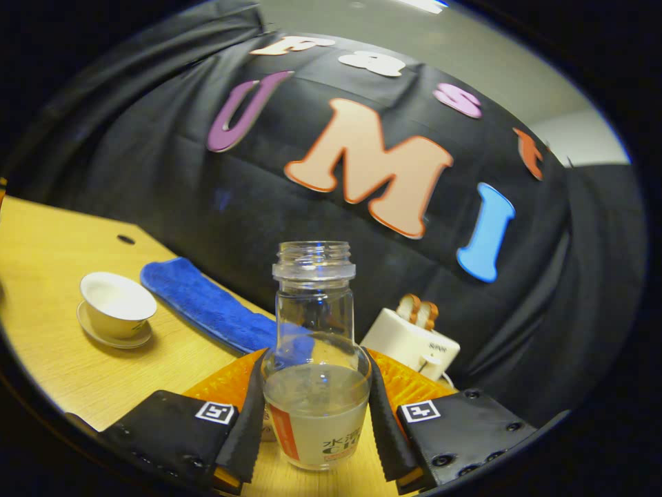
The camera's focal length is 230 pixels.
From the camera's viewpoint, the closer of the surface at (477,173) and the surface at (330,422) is the surface at (330,422).
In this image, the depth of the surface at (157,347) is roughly 7.8 inches.
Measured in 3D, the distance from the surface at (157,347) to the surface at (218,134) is 23.1 inches.
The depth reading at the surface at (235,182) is 20.2 inches.
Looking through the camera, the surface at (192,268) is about 18.6 inches away.
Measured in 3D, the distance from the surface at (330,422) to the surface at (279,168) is 21.7 inches.
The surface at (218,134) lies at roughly 18.7 inches from the camera.
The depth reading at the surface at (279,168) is 19.9 inches.
